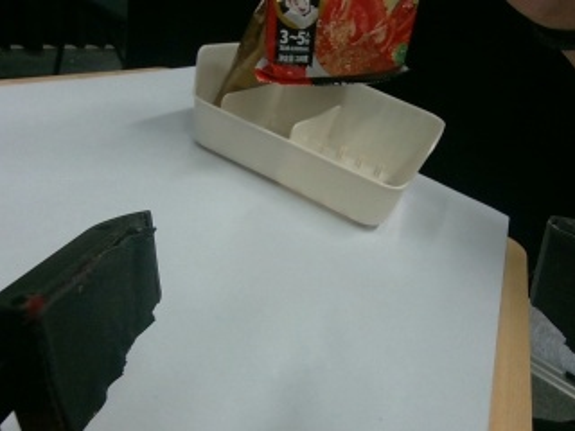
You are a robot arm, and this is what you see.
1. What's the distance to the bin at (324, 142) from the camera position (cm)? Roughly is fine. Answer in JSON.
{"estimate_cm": 46}
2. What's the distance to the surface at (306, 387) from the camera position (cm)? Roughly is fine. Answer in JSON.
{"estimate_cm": 21}
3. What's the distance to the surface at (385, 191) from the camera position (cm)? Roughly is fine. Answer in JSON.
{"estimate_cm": 33}
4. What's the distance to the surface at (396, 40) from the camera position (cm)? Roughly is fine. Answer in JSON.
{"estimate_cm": 34}
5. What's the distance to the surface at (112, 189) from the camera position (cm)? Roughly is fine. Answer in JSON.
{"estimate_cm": 31}
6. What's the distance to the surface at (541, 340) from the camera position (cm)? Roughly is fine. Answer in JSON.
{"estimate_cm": 129}
